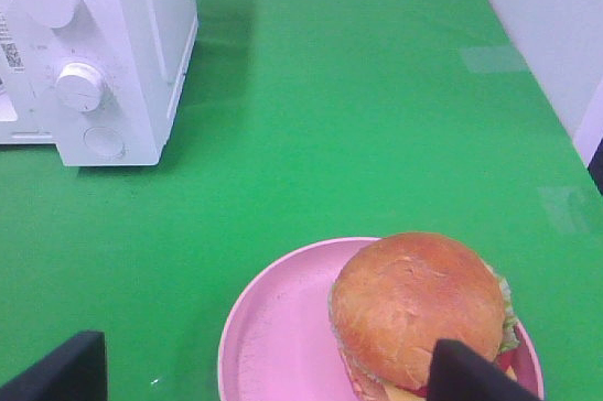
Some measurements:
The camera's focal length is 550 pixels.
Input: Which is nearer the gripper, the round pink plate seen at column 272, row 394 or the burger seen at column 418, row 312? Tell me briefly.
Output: The nearer one: the burger.
